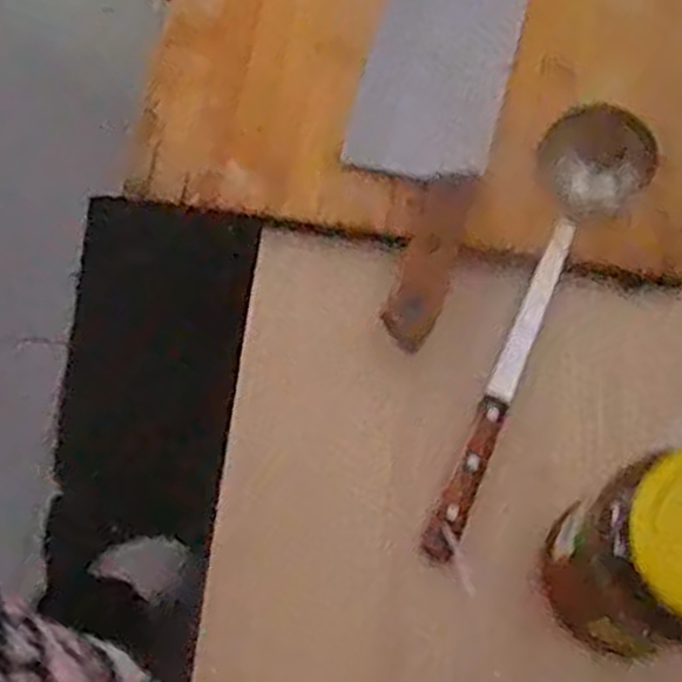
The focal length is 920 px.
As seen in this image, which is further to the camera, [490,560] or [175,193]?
[175,193]

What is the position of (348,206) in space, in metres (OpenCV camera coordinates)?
(0.005, -0.085, 0.578)

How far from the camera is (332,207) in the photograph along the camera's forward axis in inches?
22.79

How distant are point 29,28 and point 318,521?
5.138 ft

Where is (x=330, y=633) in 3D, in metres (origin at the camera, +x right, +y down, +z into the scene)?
(-0.006, 0.168, 0.525)

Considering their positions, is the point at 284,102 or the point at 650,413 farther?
the point at 284,102

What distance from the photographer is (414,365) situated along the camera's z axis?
0.540 meters

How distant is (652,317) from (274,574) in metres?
0.282

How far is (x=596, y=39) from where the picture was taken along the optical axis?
2.069ft

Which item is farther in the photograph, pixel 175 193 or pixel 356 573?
pixel 175 193

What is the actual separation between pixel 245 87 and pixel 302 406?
0.221 meters

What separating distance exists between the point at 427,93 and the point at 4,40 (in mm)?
1472

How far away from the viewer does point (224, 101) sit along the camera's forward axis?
1.981ft

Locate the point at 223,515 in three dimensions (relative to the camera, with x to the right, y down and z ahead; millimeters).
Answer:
(-68, 102, 534)

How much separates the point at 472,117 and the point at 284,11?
0.155 metres

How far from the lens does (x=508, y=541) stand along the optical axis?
0.524 meters

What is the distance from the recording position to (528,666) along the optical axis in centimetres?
50.3

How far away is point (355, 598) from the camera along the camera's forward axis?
52.8 centimetres

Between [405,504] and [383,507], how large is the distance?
1.3 centimetres

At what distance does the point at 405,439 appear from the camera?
539 mm

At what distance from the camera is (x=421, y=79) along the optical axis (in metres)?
0.592
